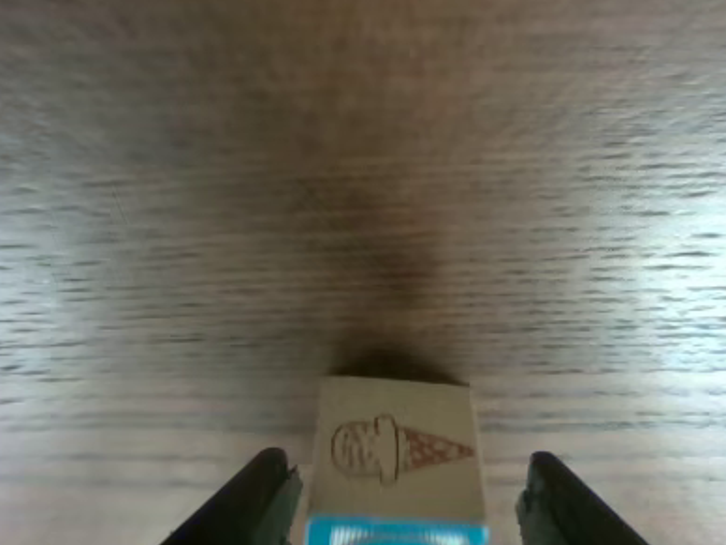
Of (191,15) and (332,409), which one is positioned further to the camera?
(332,409)

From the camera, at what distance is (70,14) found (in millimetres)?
81

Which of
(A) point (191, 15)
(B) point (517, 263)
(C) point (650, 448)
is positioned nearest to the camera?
(A) point (191, 15)

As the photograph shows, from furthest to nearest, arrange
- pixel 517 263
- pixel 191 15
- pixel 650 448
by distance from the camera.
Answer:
pixel 650 448 > pixel 517 263 > pixel 191 15

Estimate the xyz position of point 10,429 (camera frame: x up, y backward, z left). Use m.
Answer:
(-0.034, -0.135, 0.075)

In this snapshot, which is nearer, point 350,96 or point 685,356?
point 350,96

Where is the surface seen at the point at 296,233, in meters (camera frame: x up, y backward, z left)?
(0.006, -0.100, 0.011)

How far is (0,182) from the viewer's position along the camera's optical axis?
0.098 meters

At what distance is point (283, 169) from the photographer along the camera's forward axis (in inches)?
3.68

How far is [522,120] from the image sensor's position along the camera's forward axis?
86mm

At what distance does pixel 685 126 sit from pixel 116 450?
0.425ft

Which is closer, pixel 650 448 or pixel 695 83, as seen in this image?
pixel 695 83

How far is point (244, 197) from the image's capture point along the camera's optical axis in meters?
0.097

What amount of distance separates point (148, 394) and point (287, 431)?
0.096ft

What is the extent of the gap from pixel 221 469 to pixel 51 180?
75 mm

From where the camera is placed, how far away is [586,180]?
9.2cm

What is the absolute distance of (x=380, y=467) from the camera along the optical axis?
10.5cm

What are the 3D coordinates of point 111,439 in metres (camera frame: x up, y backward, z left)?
(-0.036, -0.135, 0.054)

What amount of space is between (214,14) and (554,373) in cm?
8.7

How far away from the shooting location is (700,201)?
0.304 feet

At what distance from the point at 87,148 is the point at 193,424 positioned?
6.4 cm

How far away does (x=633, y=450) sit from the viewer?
0.430 ft

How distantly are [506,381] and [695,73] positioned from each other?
65 millimetres
